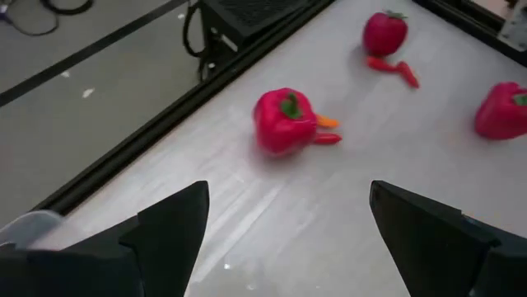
If a banner gradually covered the image from the top down, which of the red pepper at <500, 123> or the red chili at <403, 68> would be hidden first?
Answer: the red chili
A mislabeled point sits on the red pepper at <500, 123> although it was supposed to mark the red tomato at <387, 28>. Is the mistake an offset to the left or right?
Answer: right
Which piece, right or left, would the red tomato at <387, 28> land in if the picture were sliced top to bottom at a point between the red tomato at <387, 28> and the red pepper at <500, 123>?
Answer: left
